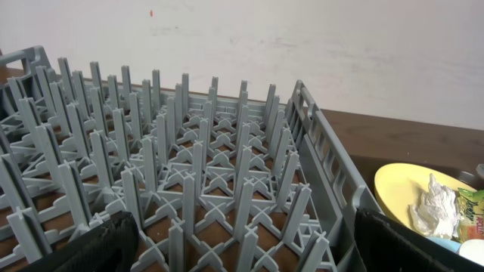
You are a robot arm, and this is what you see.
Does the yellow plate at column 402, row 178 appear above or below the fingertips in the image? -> The yellow plate at column 402, row 178 appears above the fingertips in the image.
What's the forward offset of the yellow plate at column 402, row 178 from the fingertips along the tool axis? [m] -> Around 0.258 metres to go.
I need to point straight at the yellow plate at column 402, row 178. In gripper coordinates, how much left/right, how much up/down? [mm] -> Shift 260 millimetres right and 166 millimetres down.
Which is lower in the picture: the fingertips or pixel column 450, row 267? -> Pixel column 450, row 267 is lower in the picture.
